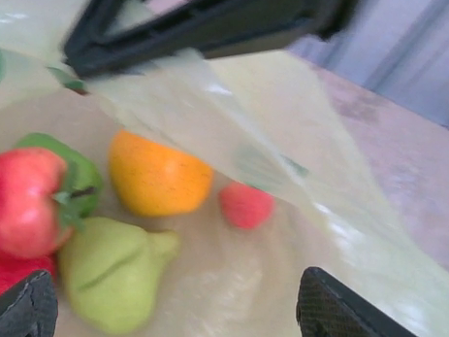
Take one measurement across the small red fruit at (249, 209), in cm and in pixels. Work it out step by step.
Physical span ≈ 4.2 cm
Edges: (219, 199), (270, 216)
Span in the image = √((270 − 219)² + (216 − 199)²) = 54 px
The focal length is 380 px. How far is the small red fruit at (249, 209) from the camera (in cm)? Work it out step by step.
Distance from the camera = focal length × physical span / span in the image = 380 × 4.2 / 54 = 29.6 cm
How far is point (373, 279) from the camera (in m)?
0.306
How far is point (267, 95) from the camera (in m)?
0.410
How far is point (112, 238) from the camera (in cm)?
22.3
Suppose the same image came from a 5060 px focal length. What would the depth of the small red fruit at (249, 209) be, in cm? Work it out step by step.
Distance from the camera = focal length × physical span / span in the image = 5060 × 4.2 / 54 = 393.6 cm
